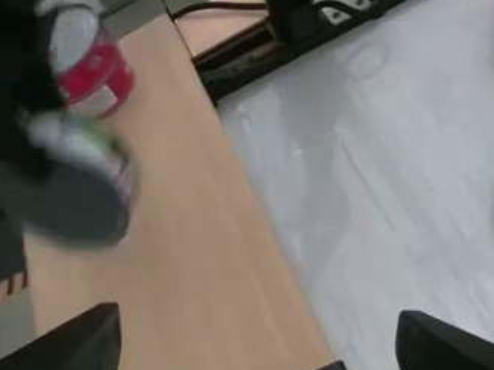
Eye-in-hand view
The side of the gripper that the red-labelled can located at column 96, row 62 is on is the left.
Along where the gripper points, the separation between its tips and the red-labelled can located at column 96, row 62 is 34.6 centimetres.
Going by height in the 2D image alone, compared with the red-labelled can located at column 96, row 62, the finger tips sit lower.
